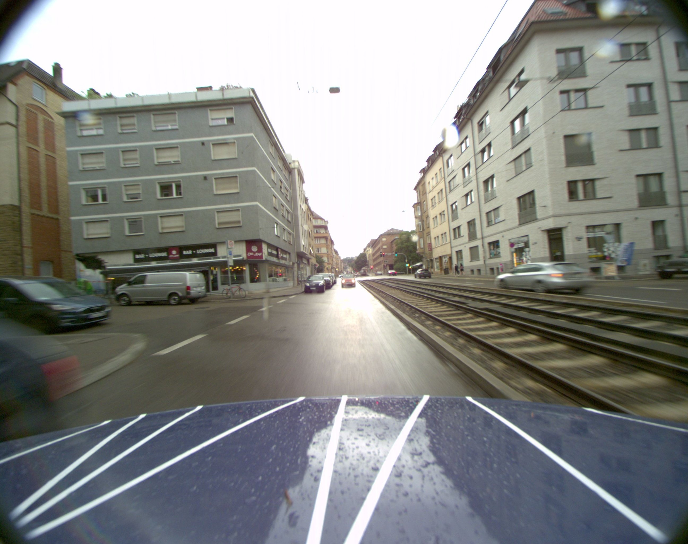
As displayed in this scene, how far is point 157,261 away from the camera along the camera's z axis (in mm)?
19485

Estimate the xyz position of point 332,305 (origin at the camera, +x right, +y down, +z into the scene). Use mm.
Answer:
(-664, 1599, 12453)

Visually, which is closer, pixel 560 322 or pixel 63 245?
pixel 560 322

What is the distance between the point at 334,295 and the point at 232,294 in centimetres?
709

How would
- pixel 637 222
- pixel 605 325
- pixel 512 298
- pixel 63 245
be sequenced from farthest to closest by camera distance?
1. pixel 63 245
2. pixel 637 222
3. pixel 512 298
4. pixel 605 325

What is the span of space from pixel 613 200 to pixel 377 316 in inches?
897

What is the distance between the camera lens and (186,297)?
45.9 feet

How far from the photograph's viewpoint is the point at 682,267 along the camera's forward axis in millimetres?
14273

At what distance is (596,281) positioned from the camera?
29.8 ft

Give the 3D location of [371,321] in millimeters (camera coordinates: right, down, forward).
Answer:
(908, 1592, 8333)

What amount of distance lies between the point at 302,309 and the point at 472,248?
90.4 ft

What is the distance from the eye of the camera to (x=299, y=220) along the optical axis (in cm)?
3214

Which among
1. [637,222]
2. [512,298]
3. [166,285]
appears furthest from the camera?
[637,222]

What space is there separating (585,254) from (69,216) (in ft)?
150

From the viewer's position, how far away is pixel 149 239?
19250 millimetres

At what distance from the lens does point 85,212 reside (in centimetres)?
1932

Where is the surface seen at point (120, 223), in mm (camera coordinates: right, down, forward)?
(-17947, -4054, 19291)

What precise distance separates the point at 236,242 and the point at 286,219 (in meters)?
9.84

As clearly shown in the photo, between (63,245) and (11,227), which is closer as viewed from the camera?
(11,227)

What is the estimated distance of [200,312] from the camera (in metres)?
11.7

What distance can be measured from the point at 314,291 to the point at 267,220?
7.59m

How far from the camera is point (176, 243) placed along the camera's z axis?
19214 mm
